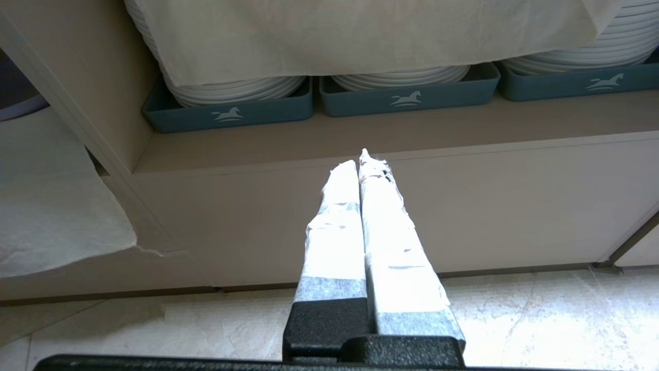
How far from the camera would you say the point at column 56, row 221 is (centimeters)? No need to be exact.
46
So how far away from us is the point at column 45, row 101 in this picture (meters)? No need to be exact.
0.44
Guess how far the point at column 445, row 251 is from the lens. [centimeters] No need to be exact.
62
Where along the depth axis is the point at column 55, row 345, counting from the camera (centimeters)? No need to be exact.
71
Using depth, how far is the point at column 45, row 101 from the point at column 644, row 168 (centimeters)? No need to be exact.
85
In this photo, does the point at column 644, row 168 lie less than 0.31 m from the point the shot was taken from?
Nope.
